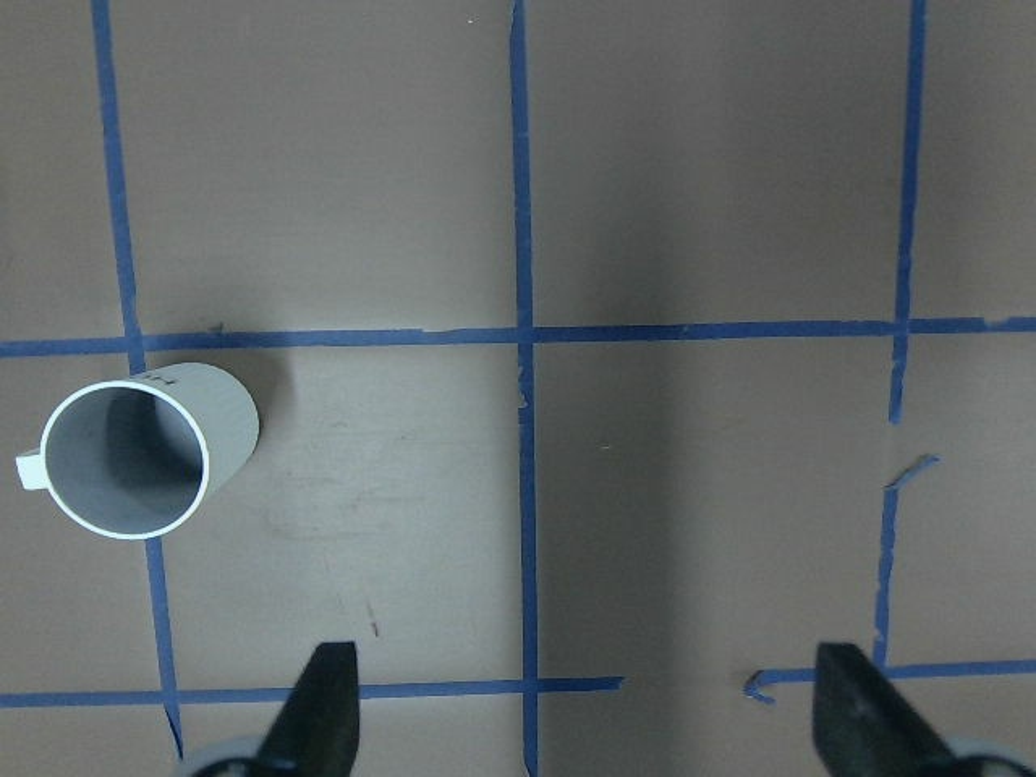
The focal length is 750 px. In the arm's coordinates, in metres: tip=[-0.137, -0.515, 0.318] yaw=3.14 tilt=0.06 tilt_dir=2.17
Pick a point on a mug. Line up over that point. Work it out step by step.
Mug: pixel (141, 445)
Spot straight below the gripper: (524, 403)
Offset right in the picture ≈ -0.236 m
Offset up in the picture ≈ -0.020 m
Picture right, in the arm's axes = (cos(yaw), sin(yaw)) = (cos(3.14), sin(3.14)) = (-1.000, 0.002)
Picture up, in the arm's axes = (-sin(yaw), cos(yaw)) = (-0.002, -1.000)
Move = offset right × picture right + offset up × picture up = -0.236 × (-1.000, 0.002) + (-0.020) × (-0.002, -1.000) = (0.236, 0.020) m
Target = tip + move = (-0.137, -0.515) + (0.236, 0.020) = (0.099, -0.495) m
Distance to move = √(0.236² + 0.020²) = 0.237 m
Lined up to begin with (within 0.02 m)? 0.237 ≥ 0.02, so no
